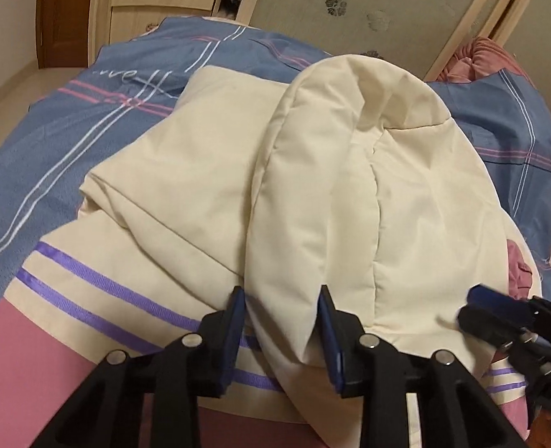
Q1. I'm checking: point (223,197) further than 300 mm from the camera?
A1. No.

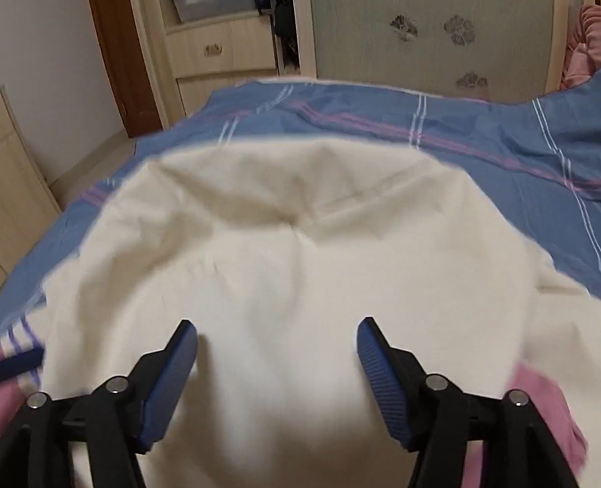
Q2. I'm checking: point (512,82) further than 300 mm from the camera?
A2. Yes.

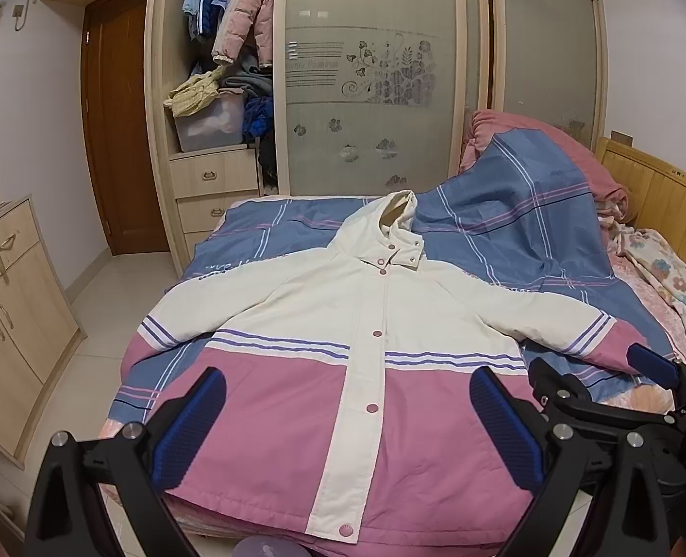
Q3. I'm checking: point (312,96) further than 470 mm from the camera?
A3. Yes.

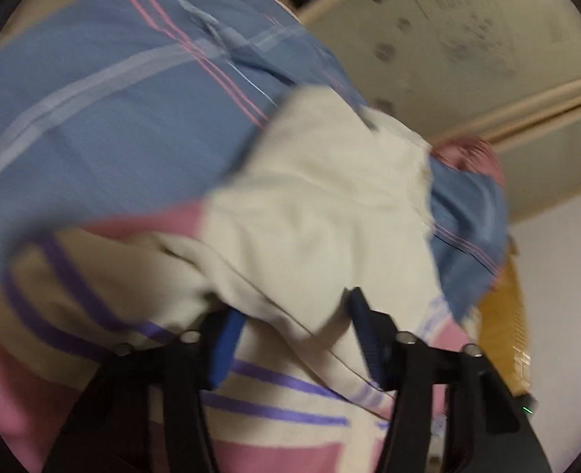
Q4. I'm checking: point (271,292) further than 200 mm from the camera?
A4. No.

